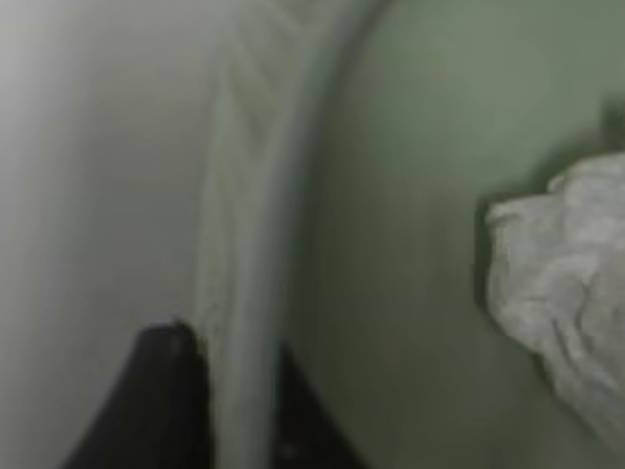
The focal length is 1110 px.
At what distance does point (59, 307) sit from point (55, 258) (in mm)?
10

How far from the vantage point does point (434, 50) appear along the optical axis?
192 millimetres

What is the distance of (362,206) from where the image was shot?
0.642 feet

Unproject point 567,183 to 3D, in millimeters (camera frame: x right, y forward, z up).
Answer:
(44, 200, 9)

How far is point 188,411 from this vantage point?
10.1 centimetres

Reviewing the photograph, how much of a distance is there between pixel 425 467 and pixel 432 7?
0.082m

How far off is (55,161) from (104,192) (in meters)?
0.012

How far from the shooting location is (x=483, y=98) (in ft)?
0.641

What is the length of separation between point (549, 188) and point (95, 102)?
0.282 feet

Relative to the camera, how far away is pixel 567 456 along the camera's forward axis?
21.5 cm

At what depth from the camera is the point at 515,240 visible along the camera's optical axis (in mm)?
200

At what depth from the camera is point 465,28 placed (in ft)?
0.632

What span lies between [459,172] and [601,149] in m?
0.026

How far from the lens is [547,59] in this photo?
197 mm

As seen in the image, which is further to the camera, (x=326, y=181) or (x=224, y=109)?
(x=224, y=109)

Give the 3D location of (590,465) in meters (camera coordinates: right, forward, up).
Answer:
(0.050, 0.217, -0.042)

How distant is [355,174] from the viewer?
0.194 meters

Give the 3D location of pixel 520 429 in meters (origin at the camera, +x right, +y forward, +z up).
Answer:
(0.037, 0.212, -0.035)

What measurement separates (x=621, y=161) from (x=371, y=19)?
5.1 cm
